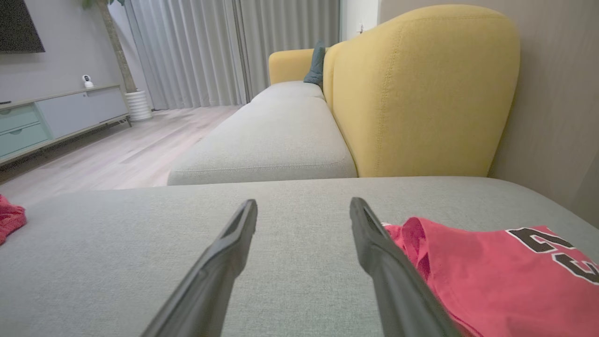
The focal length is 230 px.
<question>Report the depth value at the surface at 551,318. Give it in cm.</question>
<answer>15.9</answer>
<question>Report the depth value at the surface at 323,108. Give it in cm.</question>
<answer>119.2</answer>
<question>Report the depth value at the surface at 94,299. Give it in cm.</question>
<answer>23.8</answer>
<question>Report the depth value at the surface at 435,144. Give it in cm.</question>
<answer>52.1</answer>
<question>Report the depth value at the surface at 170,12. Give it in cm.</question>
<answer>311.6</answer>
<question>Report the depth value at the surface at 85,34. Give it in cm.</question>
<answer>251.7</answer>
